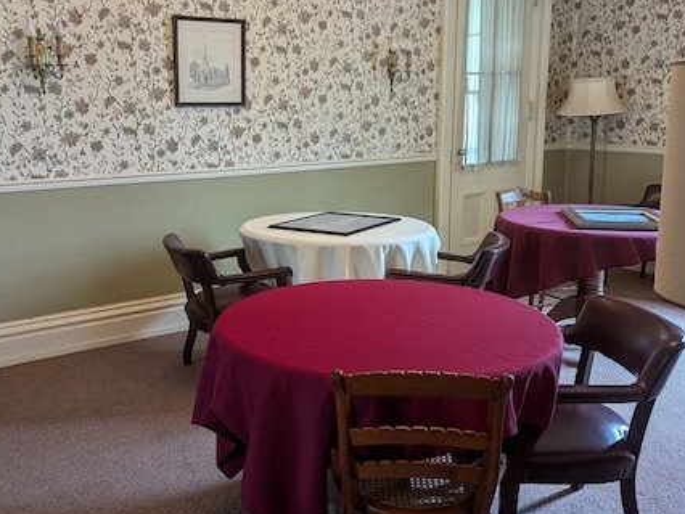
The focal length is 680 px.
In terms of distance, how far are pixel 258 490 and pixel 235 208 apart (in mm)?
2696

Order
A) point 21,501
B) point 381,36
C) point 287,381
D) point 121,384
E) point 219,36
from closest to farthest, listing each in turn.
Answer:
point 287,381 → point 21,501 → point 121,384 → point 219,36 → point 381,36

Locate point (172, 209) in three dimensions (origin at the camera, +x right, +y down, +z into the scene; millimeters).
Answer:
(-1032, -289, 4070)

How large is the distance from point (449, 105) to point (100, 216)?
2.77m

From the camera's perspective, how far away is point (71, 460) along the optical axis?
270 cm

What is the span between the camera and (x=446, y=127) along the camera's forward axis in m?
5.24

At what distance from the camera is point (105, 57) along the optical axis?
3667mm

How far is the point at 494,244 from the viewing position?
3.16m

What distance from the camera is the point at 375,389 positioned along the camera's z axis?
60.9 inches

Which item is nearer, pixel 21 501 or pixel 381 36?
pixel 21 501

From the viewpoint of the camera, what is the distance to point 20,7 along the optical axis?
338 centimetres

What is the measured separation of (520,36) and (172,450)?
439 centimetres

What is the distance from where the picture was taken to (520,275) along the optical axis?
143 inches

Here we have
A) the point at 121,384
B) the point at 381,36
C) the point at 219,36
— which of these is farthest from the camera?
the point at 381,36

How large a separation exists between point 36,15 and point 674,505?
142 inches

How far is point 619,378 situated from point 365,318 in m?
2.05

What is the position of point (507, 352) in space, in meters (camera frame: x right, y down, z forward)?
(0.44, 0.26, 1.90)

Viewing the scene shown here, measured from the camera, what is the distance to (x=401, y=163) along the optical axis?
507 centimetres

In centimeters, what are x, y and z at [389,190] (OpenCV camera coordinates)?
(35, -50, 506)

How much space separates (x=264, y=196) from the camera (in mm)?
4418

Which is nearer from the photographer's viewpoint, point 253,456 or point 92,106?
point 253,456

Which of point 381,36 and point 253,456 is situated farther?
point 381,36

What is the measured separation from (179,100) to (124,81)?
1.11 feet
